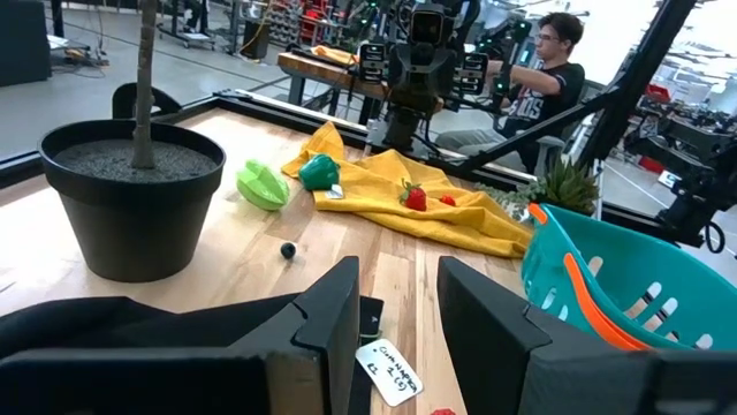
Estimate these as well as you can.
[INFO] the black cloth at (x=106, y=322) from gripper fingertips (centimeters): 22.2
